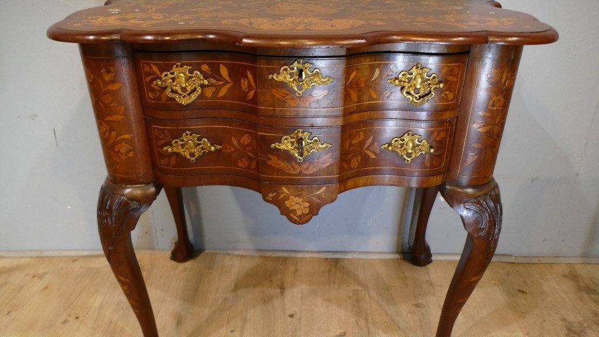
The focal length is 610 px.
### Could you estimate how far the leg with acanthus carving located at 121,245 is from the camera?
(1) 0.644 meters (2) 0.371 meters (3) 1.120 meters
3

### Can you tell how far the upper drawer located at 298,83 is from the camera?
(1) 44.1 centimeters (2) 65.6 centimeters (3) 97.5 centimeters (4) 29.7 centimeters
3

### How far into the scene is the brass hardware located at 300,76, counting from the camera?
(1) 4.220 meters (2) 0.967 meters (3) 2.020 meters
2

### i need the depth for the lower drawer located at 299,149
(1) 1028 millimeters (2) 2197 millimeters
1

